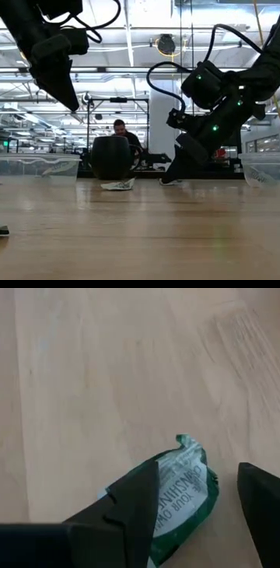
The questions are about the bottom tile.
**Question:** How far away does the green-printed sachet at (184, 486) sit from the point where this was shot? A rough figure will do.
**Answer:** About 9 centimetres.

**Question:** How far does the camera sit from the spot at pixel (229, 432)? A rough figure will do.
**Answer:** Its depth is about 12 centimetres.

**Question:** How far into the scene is the spot at pixel (218, 553), counting from the camera? A rough figure will do.
**Answer:** Estimated at 9 centimetres.

**Question:** Give an estimate of the distance between the spot at pixel (218, 553) and the green-printed sachet at (184, 486). A rough figure will do.
**Answer:** They're about 3 centimetres apart.

**Question:** Which sits in front relative to the camera, the spot at pixel (127, 499) or the spot at pixel (245, 388)?
**Answer:** Going with the spot at pixel (127, 499).

